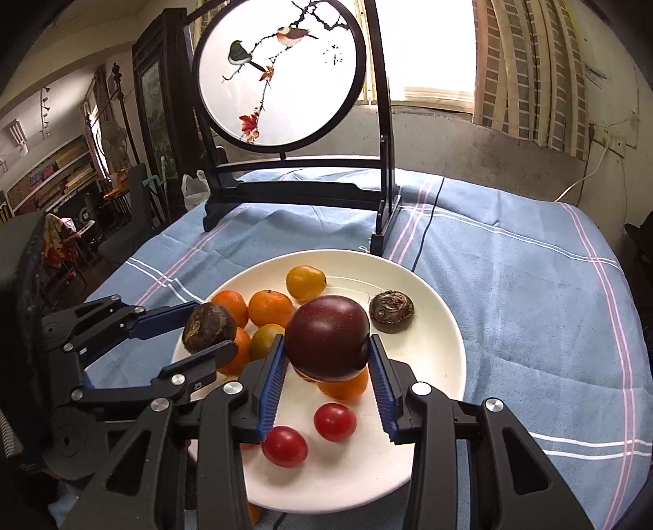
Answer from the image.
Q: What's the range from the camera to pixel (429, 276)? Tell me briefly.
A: About 28.6 cm from the camera.
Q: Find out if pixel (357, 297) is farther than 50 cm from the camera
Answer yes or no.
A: No
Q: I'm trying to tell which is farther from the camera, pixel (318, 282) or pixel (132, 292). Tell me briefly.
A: Pixel (132, 292) is further away.
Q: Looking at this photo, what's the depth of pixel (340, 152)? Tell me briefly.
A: Estimated at 103.5 cm.
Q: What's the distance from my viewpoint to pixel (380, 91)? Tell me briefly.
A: About 24.4 cm.
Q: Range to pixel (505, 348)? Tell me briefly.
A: Its depth is about 19.5 cm.
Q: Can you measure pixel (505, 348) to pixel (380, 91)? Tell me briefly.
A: roughly 32.5 cm
